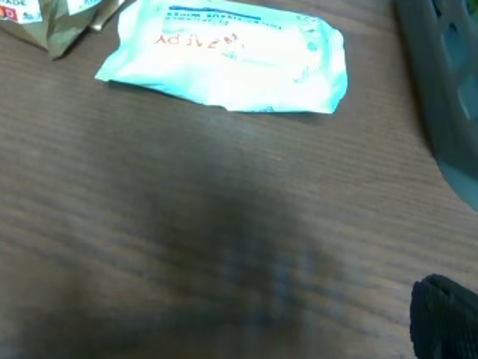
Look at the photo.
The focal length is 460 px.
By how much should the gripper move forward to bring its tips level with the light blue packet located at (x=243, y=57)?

15.7 centimeters ahead.

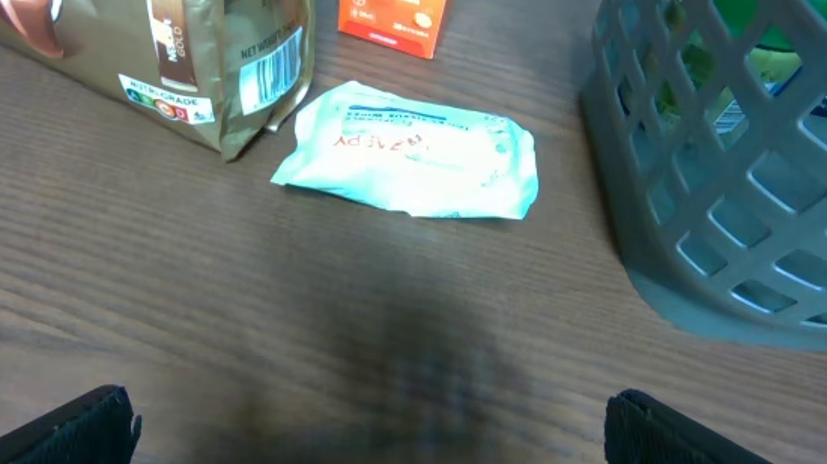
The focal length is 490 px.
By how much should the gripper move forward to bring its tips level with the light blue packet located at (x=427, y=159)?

15.8 centimeters ahead.

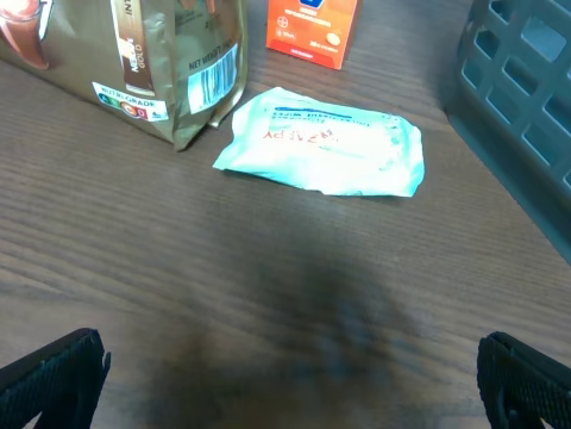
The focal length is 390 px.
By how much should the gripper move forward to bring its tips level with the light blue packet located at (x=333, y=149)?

15.7 centimeters ahead.

